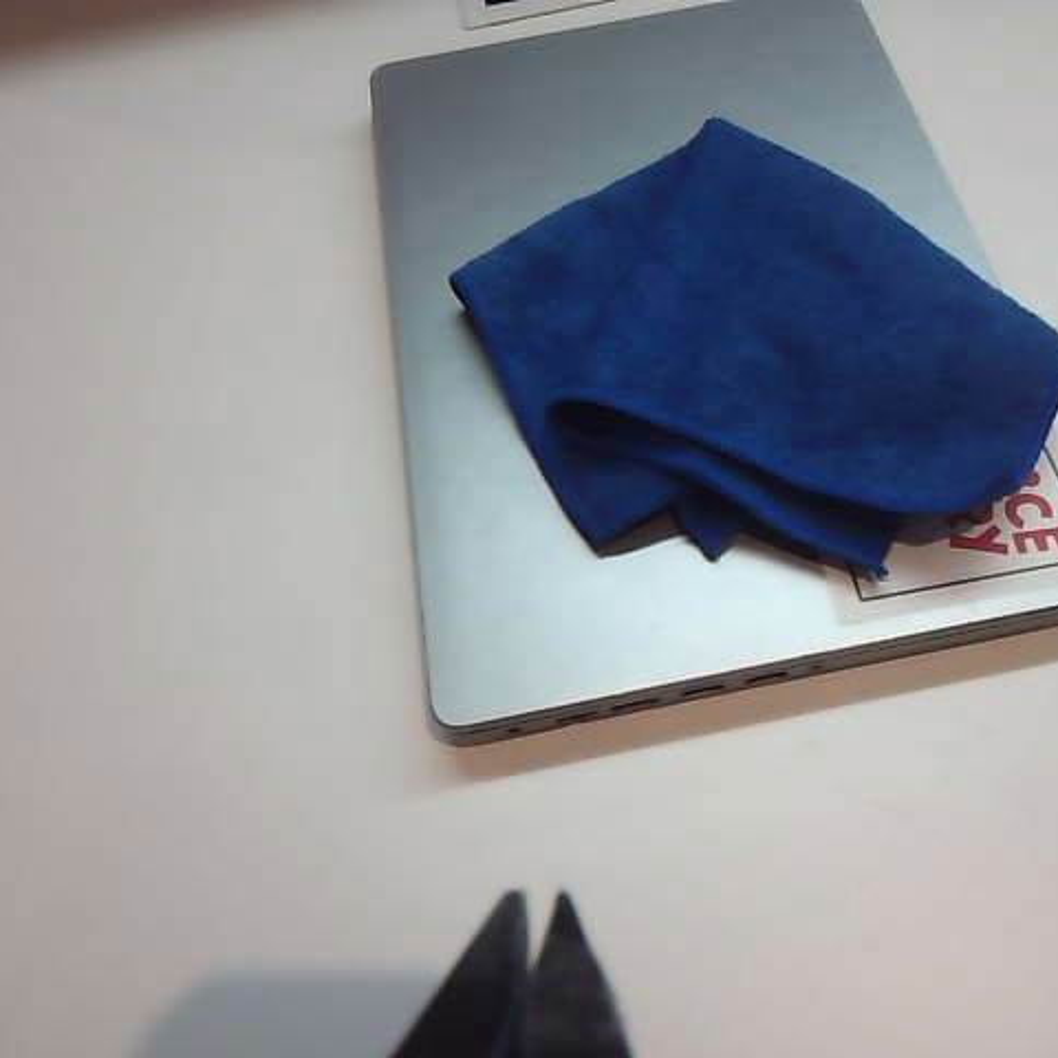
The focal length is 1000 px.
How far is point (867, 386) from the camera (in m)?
0.324
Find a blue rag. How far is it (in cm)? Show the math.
Position in the image: (770, 331)
Endpoints: (551, 490), (953, 255)
Span in pixels = √((953 - 551)² + (490 - 255)²) = 466 px
Actual span ≈ 16.2 cm
Distance = focal length × actual span / span in pixels = 1000 × 16.2 / 466 = 34.8 cm
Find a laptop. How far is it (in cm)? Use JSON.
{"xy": [508, 554], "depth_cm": 33.5}
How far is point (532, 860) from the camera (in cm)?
30.6
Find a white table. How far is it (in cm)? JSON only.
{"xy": [133, 664], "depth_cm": 34.9}
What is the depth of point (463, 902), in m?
0.302
